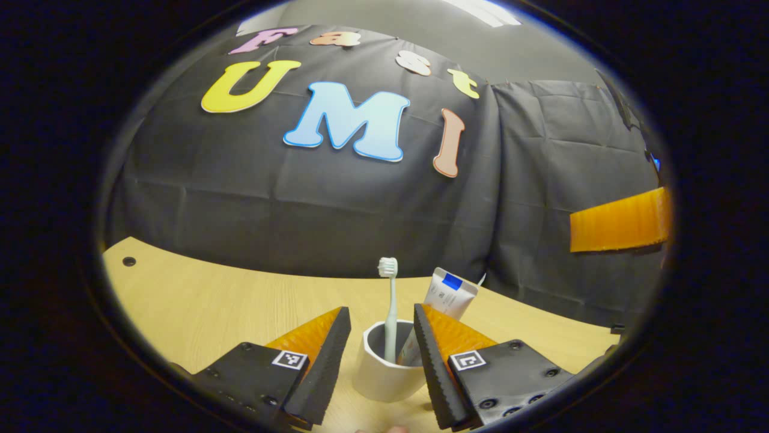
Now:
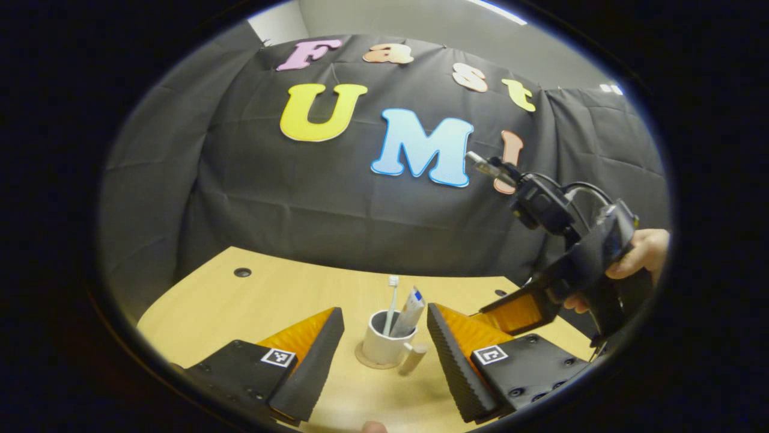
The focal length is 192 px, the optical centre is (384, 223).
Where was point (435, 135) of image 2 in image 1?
[365, 106]
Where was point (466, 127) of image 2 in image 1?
[402, 101]
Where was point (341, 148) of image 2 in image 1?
[256, 119]
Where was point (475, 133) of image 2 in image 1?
[412, 108]
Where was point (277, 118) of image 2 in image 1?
[203, 93]
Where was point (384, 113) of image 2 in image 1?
[312, 85]
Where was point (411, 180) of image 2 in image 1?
[331, 153]
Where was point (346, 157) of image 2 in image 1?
[259, 129]
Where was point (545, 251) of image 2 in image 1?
[498, 243]
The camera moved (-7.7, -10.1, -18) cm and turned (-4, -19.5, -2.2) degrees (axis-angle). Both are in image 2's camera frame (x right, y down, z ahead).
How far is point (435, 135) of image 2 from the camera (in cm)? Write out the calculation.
Match in image 1: (365, 106)
Lens distortion: too large to triangulate
Depth: about 72.5 cm
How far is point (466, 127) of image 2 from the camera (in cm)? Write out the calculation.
Match in image 1: (402, 101)
Lens distortion: too large to triangulate
Depth: about 73.4 cm
